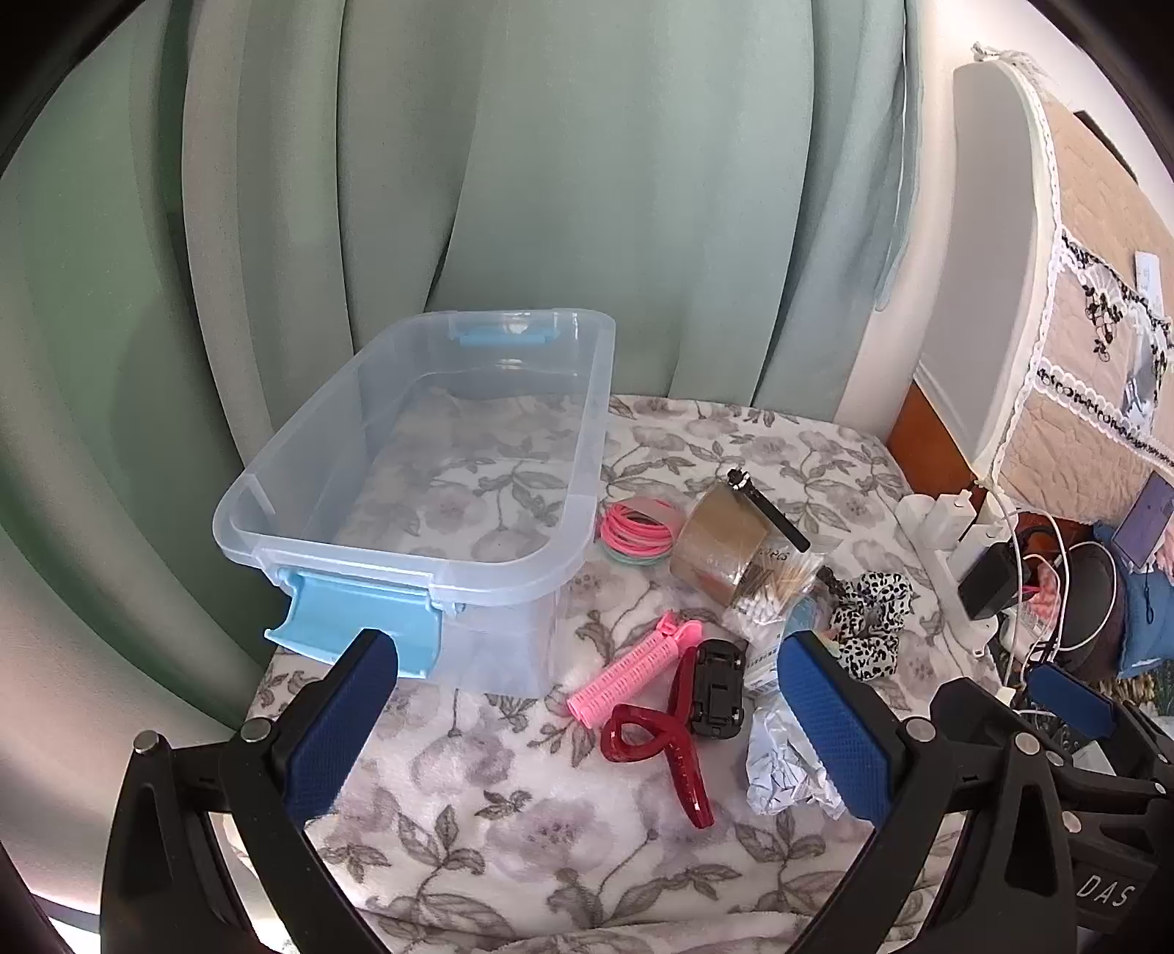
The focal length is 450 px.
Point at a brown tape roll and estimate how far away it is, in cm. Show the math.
Position in the image: (723, 531)
Opposite edges: (693, 587), (745, 501)
Apparent size = √((745 - 693)² + (587 - 501)²) = 100 px
Actual size ≈ 7.3 cm
Distance from the camera = focal length × actual size / apparent size = 450 × 7.3 / 100 = 32.9 cm
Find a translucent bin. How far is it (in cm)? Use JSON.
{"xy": [422, 505], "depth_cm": 42.4}
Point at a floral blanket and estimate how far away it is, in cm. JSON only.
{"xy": [483, 823], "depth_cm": 22.1}
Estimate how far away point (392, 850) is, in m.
0.199
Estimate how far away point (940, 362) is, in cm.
38.7
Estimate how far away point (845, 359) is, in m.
0.484
